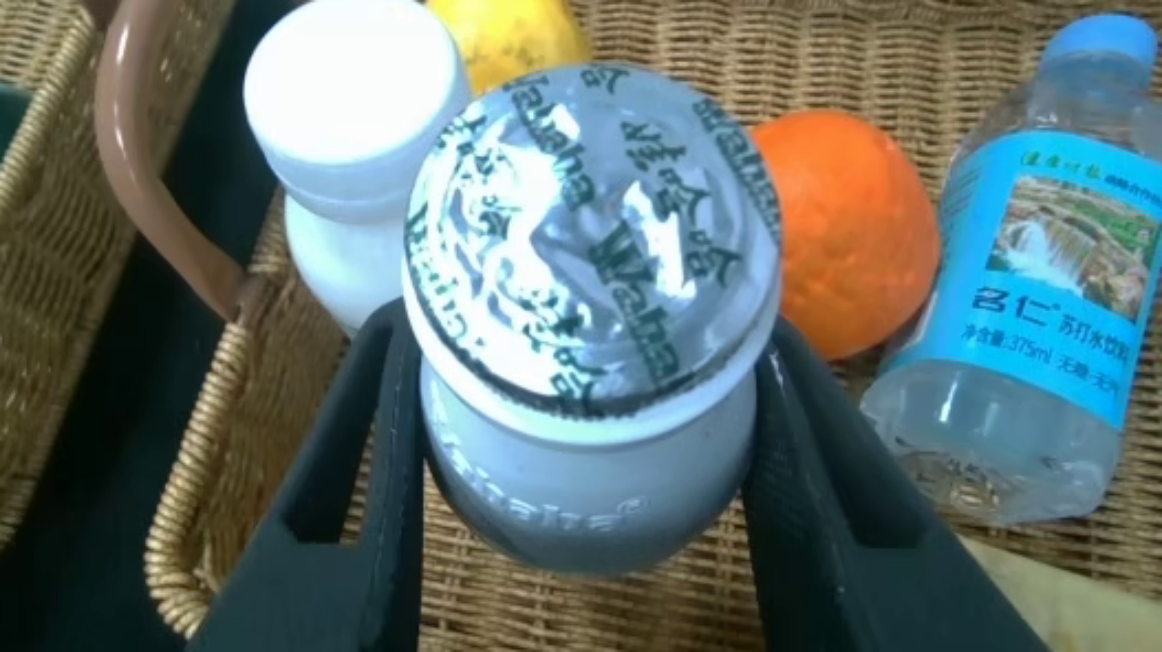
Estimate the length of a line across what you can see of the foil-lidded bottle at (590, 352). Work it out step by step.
Physical size: about 6.4 cm
Edge pixels: (590, 64), (590, 573)
Size in pixels = 573 - 64 = 509 px
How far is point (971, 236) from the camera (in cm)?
21.2
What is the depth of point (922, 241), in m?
0.202
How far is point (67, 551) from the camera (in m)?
0.259
